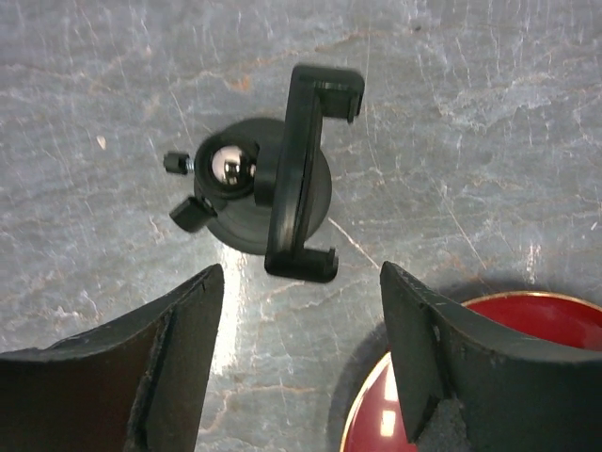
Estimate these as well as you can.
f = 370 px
Checking alignment with the red plate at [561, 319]: does the arm go left or right? To bring the tool in line with the red plate, nudge it right.
Report the distance the red plate lies ahead of the fingertips along the gripper's heading. [millimetres] A rough figure will do. Along the tool axis, the red plate sits beyond the tool tip by 59mm.
